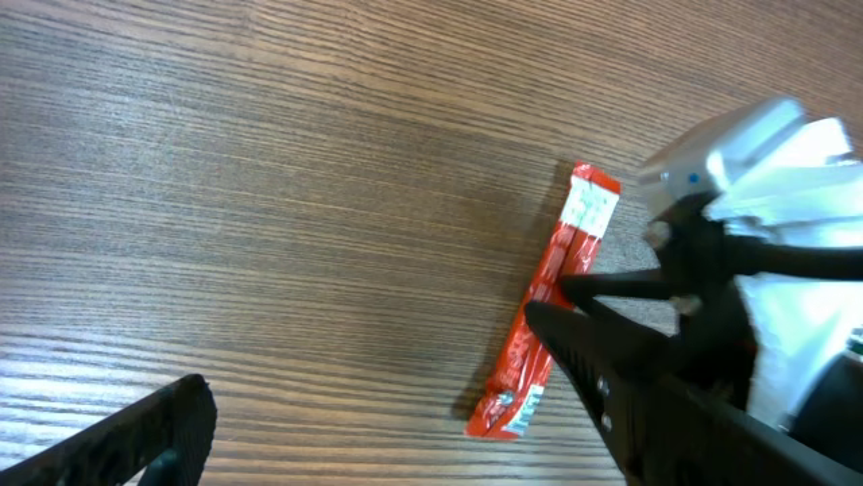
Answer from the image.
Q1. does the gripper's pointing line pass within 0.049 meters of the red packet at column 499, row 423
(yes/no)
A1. no

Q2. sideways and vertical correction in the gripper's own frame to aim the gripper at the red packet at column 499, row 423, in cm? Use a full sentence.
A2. It's 3.6 centimeters to the right and 11.4 centimeters down in the gripper's frame.

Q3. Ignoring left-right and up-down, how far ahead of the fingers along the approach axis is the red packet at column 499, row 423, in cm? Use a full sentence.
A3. To be level with the red packet at column 499, row 423, the gripper must still advance 9.4 centimeters.

